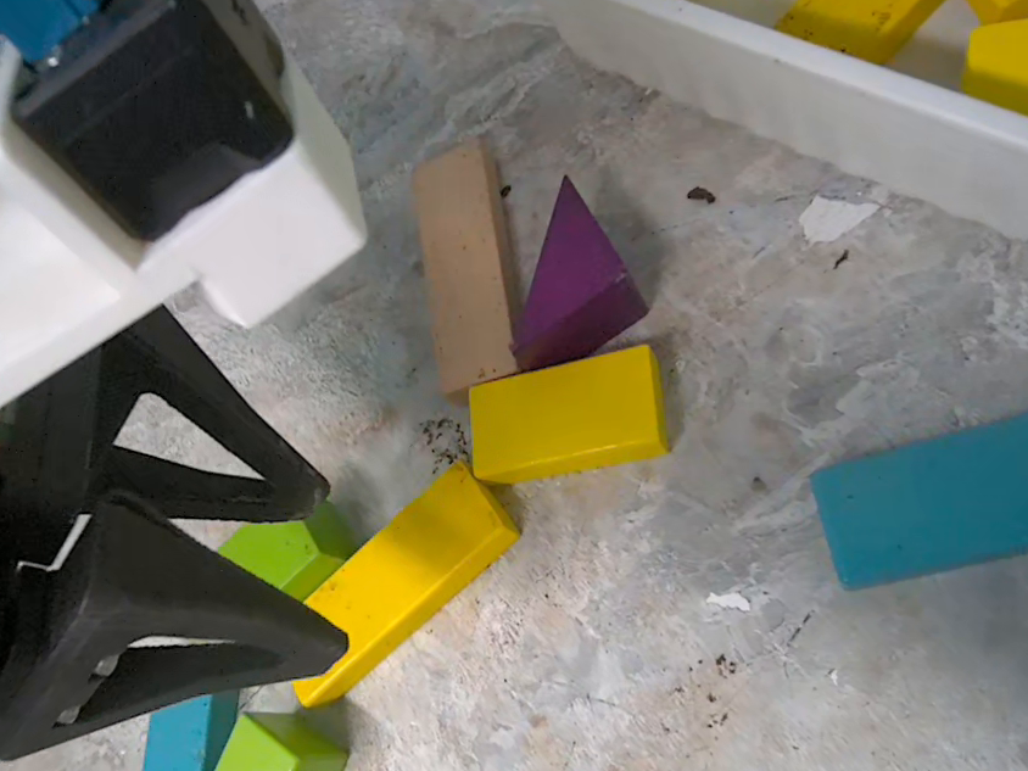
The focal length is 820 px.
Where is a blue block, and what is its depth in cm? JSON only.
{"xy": [998, 491], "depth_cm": 20.2}
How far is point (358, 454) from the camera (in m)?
0.31
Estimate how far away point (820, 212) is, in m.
0.25
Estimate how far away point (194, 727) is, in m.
0.30
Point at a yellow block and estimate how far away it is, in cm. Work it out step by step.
Location: (453, 531)
Edge pixels: (354, 553), (420, 626)
Span in the image = sqrt((420 - 354)^2 + (626 - 553)^2) = 98 px
Actual span ≈ 3.2 cm
Distance = focal length * actual span / span in the image = 820 * 3.2 / 98 = 26.8 cm
